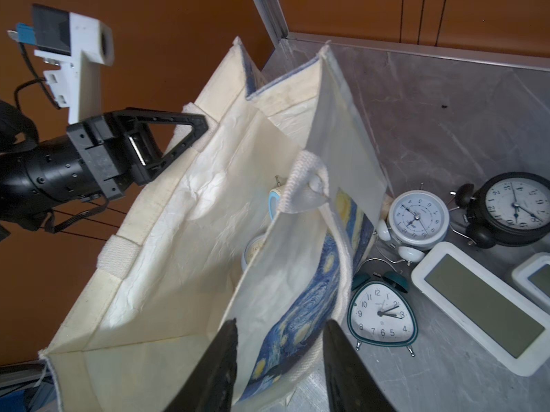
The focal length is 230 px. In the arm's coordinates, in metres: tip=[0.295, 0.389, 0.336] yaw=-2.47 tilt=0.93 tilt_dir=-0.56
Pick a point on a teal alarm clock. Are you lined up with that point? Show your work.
Teal alarm clock: at (382, 314)
Going straight down, the gripper lands at: (359, 315)
Offset right in the image ~ 0.031 m
Offset up in the image ~ 0.002 m
Image right, in the arm's axes = (cos(yaw), sin(yaw)) = (cos(-2.47), sin(-2.47)) = (-0.783, -0.622)
Image up, in the arm's axes = (-sin(yaw), cos(yaw)) = (0.622, -0.783)
Move = offset right * image right + offset up * image up = 0.031 * (-0.783, -0.622) + 0.002 * (0.622, -0.783) = (-0.023, -0.021) m
Target = tip + move = (0.295, 0.389) + (-0.023, -0.021) = (0.272, 0.368) m
Length of the move = sqrt((-0.023)**2 + (-0.021)**2) = 0.031 m
Lined up (within 0.02 m)? 0.031 >= 0.02, so no
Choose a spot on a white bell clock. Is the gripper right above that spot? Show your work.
White bell clock: at (417, 218)
Going straight down, the gripper lands at: (359, 315)
Offset right in the image ~ 0.096 m
Offset up in the image ~ 0.122 m
Image right, in the arm's axes = (cos(yaw), sin(yaw)) = (cos(-2.47), sin(-2.47)) = (-0.783, -0.622)
Image up, in the arm's axes = (-sin(yaw), cos(yaw)) = (0.622, -0.783)
Move = offset right * image right + offset up * image up = 0.096 * (-0.783, -0.622) + 0.122 * (0.622, -0.783) = (0.001, -0.155) m
Target = tip + move = (0.295, 0.389) + (0.001, -0.155) = (0.296, 0.234) m
Length of the move = sqrt(0.001**2 + (-0.155)**2) = 0.155 m
Lined up (within 0.02 m)? 0.155 >= 0.02, so no
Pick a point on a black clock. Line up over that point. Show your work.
Black clock: at (517, 207)
Going straight down, the gripper lands at: (359, 315)
Offset right in the image ~ 0.211 m
Offset up in the image ~ 0.125 m
Image right, in the arm's axes = (cos(yaw), sin(yaw)) = (cos(-2.47), sin(-2.47)) = (-0.783, -0.622)
Image up, in the arm's axes = (-sin(yaw), cos(yaw)) = (0.622, -0.783)
Move = offset right * image right + offset up * image up = 0.211 * (-0.783, -0.622) + 0.125 * (0.622, -0.783) = (-0.087, -0.229) m
Target = tip + move = (0.295, 0.389) + (-0.087, -0.229) = (0.208, 0.160) m
Length of the move = sqrt((-0.087)**2 + (-0.229)**2) = 0.245 m
Already lined up (within 0.02 m)? 0.245 >= 0.02, so no
